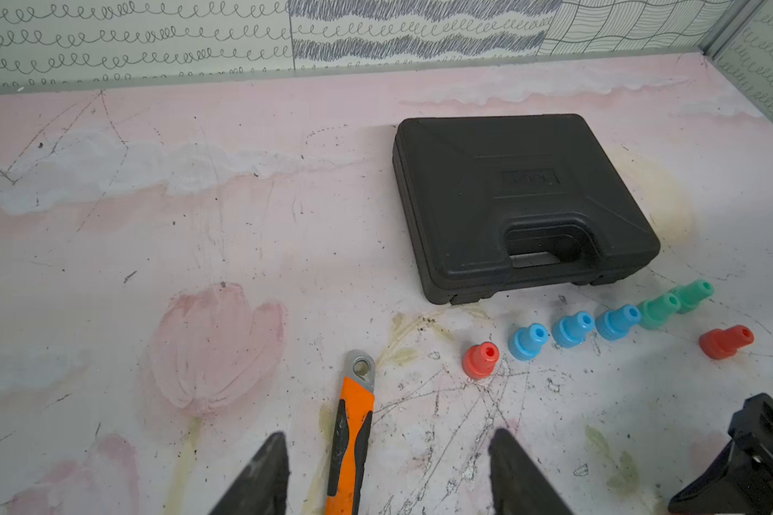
| the orange-handled wrench @ (351, 465) vertical offset from gripper line, gripper frame | 17.1cm down |
| L/R offset from the gripper to the black case @ (513, 198) | 11.9cm to the right |
| L/R of the orange-handled wrench @ (351, 465) w.r.t. gripper | left |
| the black case @ (513, 198) camera range | 35.4cm |
